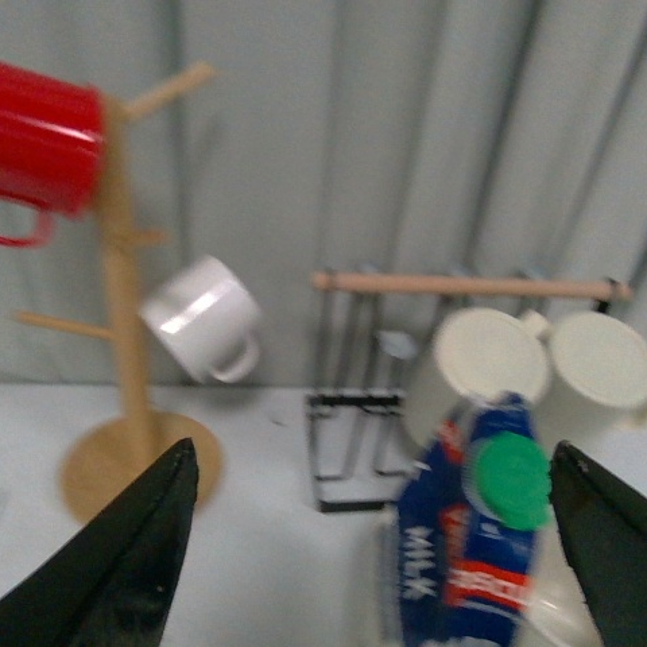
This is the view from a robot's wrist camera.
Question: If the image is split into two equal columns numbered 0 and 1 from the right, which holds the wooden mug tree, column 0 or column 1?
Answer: Column 1

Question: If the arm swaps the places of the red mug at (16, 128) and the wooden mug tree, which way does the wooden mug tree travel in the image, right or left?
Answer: Left

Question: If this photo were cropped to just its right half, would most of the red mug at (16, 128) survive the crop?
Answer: No

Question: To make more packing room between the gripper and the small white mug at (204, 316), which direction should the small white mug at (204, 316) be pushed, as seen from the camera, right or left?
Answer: Left

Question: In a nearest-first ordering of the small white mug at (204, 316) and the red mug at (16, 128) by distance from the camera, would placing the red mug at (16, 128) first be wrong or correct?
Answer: Correct

